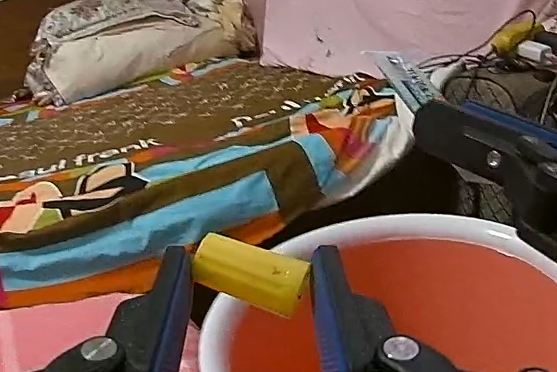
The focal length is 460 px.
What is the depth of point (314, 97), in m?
1.192
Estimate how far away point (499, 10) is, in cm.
94.3
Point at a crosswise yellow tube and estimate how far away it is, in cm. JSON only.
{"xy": [253, 283], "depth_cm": 11.8}
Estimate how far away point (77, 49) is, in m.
1.847
